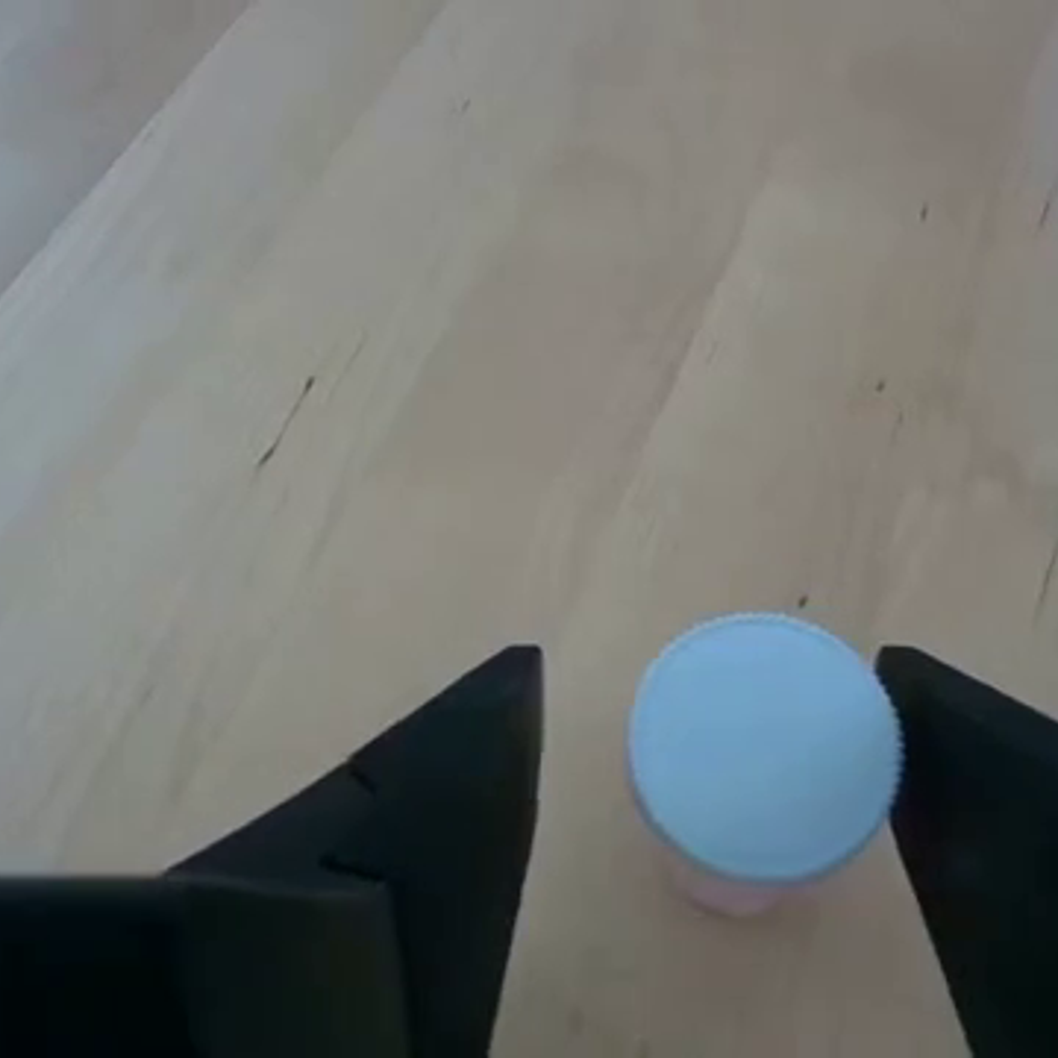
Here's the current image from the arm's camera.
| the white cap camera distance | 9.5 centimetres |
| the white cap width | 2.7 centimetres |
